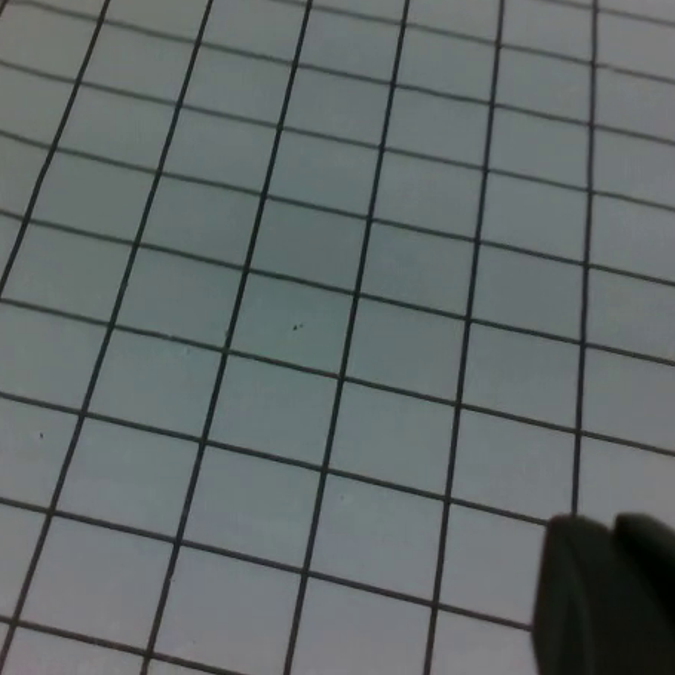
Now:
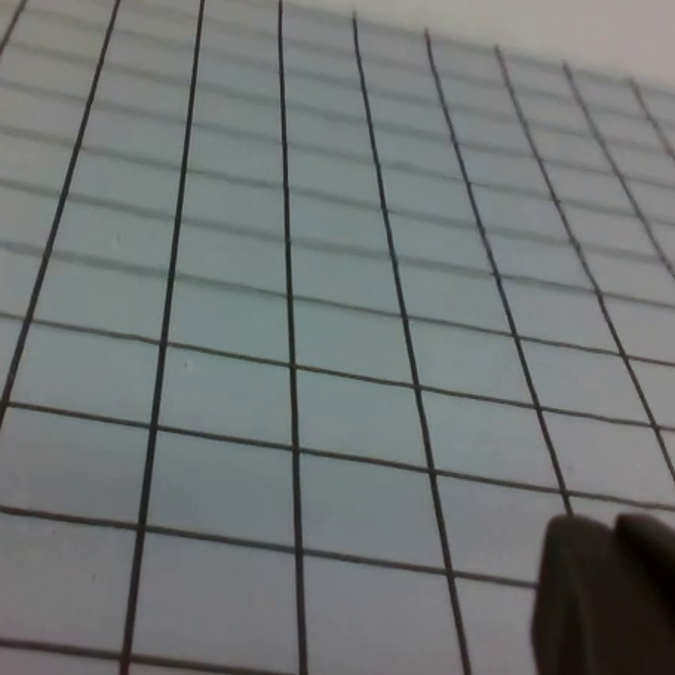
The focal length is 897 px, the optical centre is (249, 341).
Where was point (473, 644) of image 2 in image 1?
out of view
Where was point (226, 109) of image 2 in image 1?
[433, 128]
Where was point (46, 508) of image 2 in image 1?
[206, 660]
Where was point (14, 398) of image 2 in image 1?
[186, 536]
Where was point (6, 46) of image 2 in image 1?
[208, 54]
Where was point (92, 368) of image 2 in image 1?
[257, 503]
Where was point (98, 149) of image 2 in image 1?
[289, 205]
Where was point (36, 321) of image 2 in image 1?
[211, 444]
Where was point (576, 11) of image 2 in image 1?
out of view
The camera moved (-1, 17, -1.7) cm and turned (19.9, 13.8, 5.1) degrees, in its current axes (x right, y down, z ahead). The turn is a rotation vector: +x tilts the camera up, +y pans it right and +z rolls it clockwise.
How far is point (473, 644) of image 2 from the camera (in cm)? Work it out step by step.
In image 1: out of view, so can't triangulate
Depth ≈ 27.4 cm
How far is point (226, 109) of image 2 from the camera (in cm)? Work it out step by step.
In image 1: (433, 128)
Lens distortion: small
Without the rotation = (433, 128) rotated by (-19.9, -13.8, -5.1) degrees = (206, 441)
Parallax in y = 441 - 109 = 332 px
Pixels from centre = 441 - 341 = 100 px
Depth = (focal length * move down - pixels from centre * move ahead) / parallax = (897 * 17 - 100 * (-1.7)) / 332 = (15249 - (-170)) / 332 = 15419 / 332 = 46.4 cm
